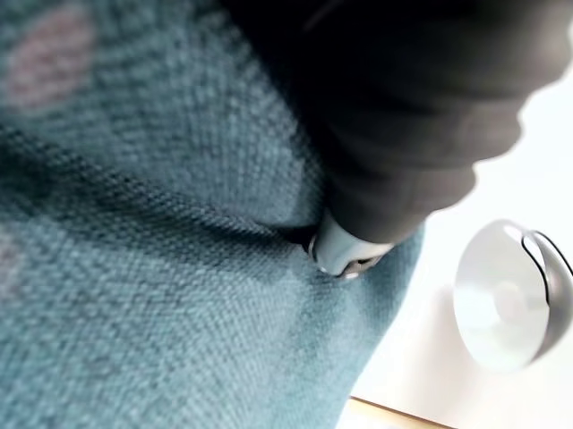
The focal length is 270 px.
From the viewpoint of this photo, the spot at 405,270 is 118 mm away.
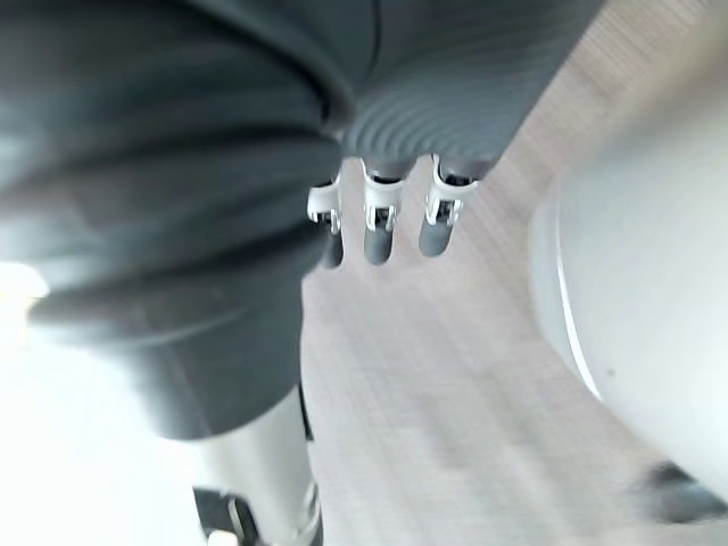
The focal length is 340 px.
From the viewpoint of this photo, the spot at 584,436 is 467 mm away.
